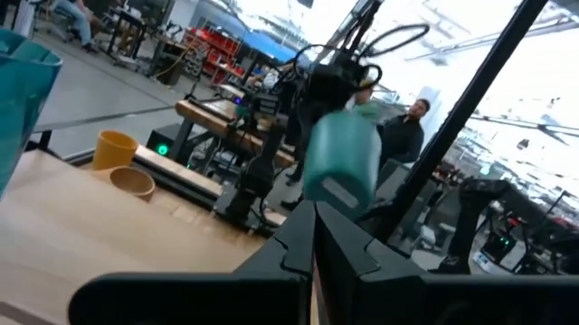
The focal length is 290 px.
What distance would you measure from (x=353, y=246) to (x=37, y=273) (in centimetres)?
28.6

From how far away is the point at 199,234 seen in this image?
391mm

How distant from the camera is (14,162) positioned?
0.810 ft

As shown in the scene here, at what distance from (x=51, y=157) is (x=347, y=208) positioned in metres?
0.38

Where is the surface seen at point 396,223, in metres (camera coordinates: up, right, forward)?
(-0.150, 0.269, 0.747)

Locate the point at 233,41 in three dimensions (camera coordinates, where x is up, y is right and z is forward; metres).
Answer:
(2.105, -0.984, 4.992)

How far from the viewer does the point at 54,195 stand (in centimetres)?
32.3

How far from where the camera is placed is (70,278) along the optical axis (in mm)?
247

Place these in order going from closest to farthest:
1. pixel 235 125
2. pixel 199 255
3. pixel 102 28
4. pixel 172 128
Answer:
pixel 199 255 < pixel 235 125 < pixel 172 128 < pixel 102 28

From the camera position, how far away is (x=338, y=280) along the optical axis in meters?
0.07

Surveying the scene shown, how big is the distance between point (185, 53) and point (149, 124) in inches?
83.28

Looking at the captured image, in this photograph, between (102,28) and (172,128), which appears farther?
(102,28)

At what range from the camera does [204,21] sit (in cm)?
498.3

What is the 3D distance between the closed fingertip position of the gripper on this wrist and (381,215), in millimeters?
692

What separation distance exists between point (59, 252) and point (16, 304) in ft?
0.19

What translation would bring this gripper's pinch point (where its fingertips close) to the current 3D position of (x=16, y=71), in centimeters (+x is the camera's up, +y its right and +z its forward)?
(8.3, -20.0, 9.1)

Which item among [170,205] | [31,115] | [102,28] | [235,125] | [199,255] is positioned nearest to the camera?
[31,115]

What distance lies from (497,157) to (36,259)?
5.18m

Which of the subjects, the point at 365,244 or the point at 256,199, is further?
the point at 256,199

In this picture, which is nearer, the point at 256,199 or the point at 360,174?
the point at 360,174

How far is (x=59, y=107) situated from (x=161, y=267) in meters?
3.42

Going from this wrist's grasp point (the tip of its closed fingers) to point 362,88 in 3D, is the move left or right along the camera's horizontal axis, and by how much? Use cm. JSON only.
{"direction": "right", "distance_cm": 10.1}

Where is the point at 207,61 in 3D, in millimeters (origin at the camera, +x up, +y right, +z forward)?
(1817, -1475, 5142)

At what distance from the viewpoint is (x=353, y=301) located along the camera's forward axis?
62 millimetres

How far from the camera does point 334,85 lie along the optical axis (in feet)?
1.42

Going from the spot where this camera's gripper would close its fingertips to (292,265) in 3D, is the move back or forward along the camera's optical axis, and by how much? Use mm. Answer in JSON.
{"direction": "back", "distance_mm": 49}

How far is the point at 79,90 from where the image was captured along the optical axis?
349.3 cm
